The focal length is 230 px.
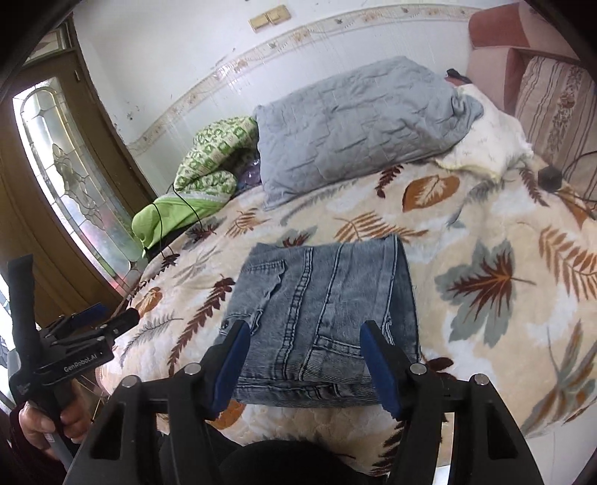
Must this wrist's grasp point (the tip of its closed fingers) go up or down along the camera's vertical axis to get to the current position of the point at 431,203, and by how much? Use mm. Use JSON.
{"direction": "up", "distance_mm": 150}

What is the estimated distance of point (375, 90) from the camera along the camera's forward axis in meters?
0.469

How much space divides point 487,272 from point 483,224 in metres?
0.096

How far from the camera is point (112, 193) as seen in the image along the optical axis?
0.877 meters

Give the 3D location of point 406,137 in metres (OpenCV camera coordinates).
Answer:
(0.242, -0.294, 0.440)

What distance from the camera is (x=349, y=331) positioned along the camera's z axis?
21.6 cm

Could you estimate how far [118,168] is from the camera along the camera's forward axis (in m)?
0.901

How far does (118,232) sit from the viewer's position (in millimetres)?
920

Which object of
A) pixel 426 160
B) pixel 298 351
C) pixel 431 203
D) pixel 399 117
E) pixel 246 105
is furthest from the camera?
pixel 246 105

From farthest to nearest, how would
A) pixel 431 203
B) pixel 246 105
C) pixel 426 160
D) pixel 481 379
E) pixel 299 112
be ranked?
pixel 246 105
pixel 299 112
pixel 426 160
pixel 431 203
pixel 481 379

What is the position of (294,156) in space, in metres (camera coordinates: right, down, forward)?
(-0.022, -0.281, 0.556)

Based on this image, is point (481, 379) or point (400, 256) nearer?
point (481, 379)

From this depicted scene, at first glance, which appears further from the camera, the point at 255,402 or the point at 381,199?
the point at 381,199

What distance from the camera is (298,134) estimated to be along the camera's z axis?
22.26 inches

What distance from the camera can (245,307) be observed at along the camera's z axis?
293mm

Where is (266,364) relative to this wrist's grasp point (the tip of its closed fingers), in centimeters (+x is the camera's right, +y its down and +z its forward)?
(-3.6, 6.0, 7.3)

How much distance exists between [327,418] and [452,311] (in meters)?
0.177

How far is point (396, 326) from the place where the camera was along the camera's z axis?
20.9 centimetres

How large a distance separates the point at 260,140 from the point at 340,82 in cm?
31.5

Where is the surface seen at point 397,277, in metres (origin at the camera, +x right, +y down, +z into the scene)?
(0.108, 0.017, 0.246)

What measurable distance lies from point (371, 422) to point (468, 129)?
59.3 cm

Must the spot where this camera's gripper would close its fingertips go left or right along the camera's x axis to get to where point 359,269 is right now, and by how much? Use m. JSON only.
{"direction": "right", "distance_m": 0.063}

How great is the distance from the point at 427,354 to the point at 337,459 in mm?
139

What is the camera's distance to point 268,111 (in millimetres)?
627

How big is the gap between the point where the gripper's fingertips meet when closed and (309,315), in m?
0.114

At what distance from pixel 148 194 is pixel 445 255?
144.9 cm

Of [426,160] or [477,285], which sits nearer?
[477,285]
